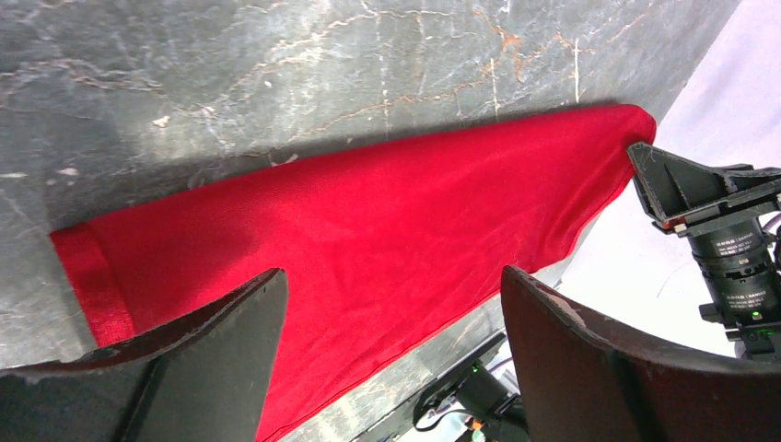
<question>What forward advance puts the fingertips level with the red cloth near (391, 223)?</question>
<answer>6 cm</answer>
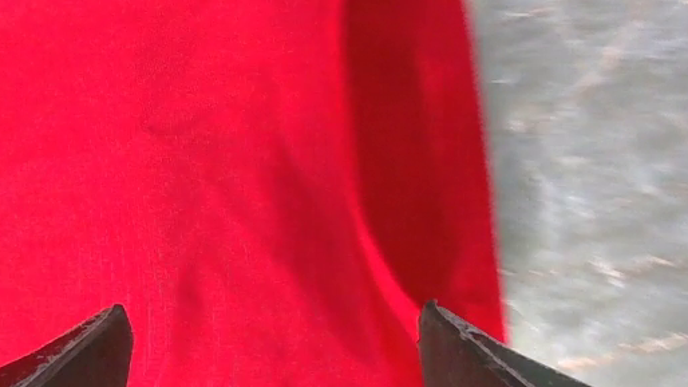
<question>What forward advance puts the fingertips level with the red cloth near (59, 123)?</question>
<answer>9 cm</answer>
